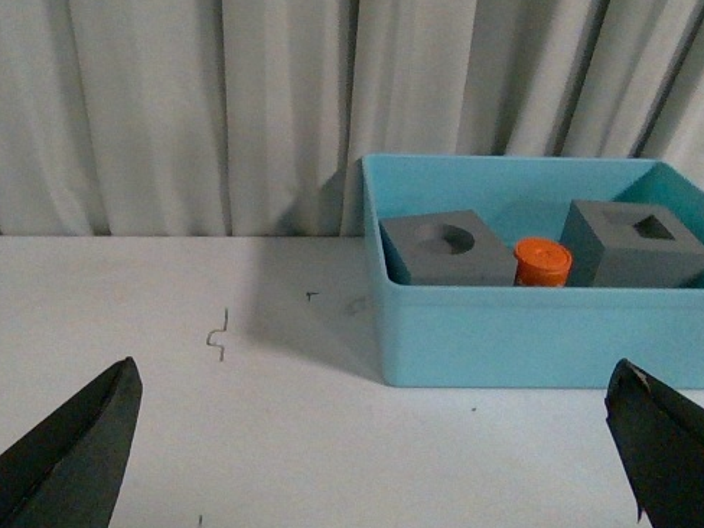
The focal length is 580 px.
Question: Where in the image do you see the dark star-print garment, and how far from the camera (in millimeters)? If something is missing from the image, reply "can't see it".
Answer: can't see it

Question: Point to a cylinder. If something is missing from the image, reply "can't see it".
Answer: 541,260

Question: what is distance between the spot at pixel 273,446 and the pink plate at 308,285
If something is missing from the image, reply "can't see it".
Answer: can't see it

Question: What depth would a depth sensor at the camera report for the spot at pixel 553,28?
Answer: 530 millimeters.

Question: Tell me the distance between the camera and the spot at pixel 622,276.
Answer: 499 millimeters.

